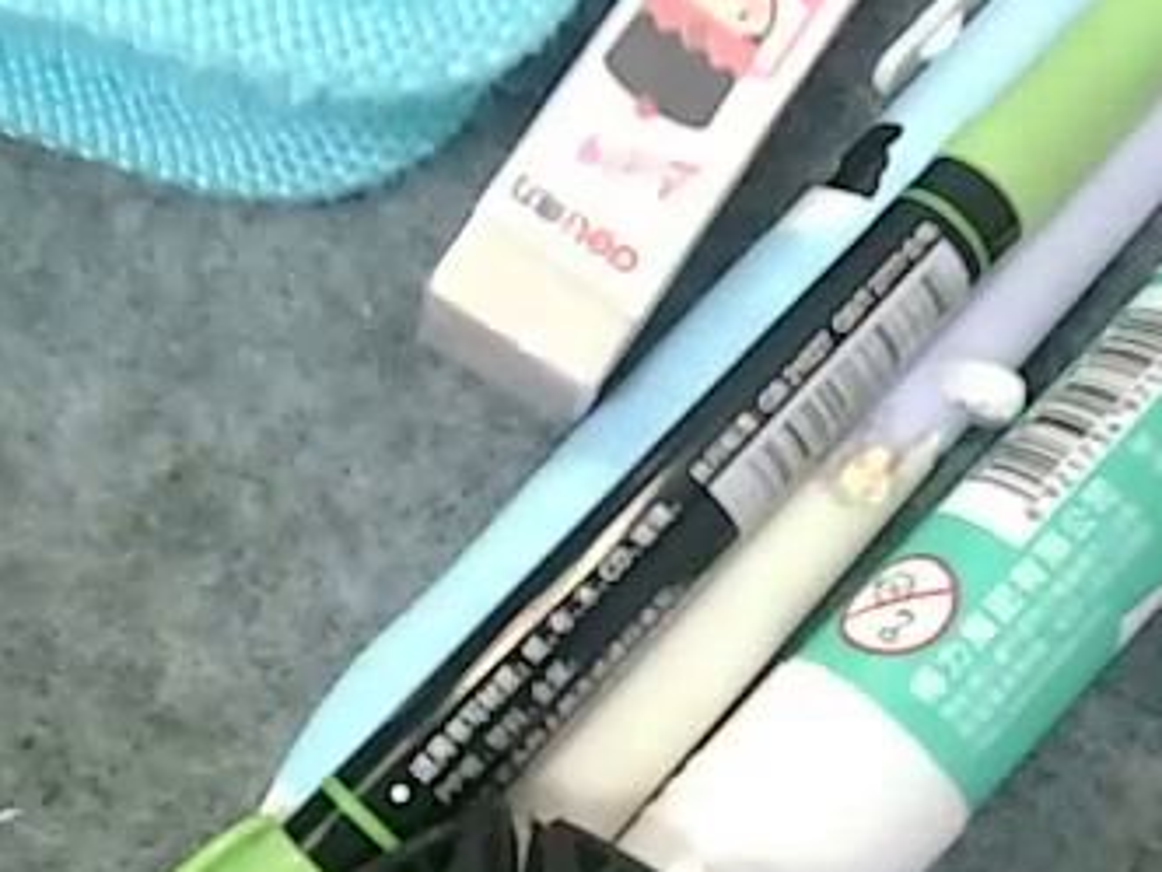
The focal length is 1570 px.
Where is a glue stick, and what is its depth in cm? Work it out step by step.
Pixel: (1023, 576)
Opposite edges: (948, 490), (1123, 647)
Size in pixels = sqrt((1123 - 948)**2 + (647 - 490)**2) = 235 px
True size ~ 1.9 cm
Depth = focal length * true size / size in pixels = 1570 * 1.9 / 235 = 12.7 cm
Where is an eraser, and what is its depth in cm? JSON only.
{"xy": [691, 68], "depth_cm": 12.5}
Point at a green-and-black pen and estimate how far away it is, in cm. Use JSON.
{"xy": [778, 404], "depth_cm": 12.3}
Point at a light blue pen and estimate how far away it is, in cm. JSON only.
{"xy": [642, 432], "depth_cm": 12.7}
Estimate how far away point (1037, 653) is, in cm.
12.5
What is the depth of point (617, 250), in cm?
12.3
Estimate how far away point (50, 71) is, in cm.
12.1
